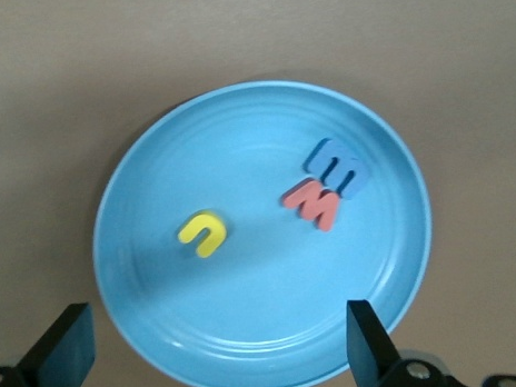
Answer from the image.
Would a 53 millimeters advance along the gripper axis move the fingertips beyond the level of the red letter located at x=319, y=205? Return a boolean.

False

Is the gripper located right or left of the red letter located at x=319, y=205 in the camera view?

left

To bring the red letter located at x=319, y=205 over to the blue plate located at x=245, y=320, does the robot need to move it down or up in the image?

down

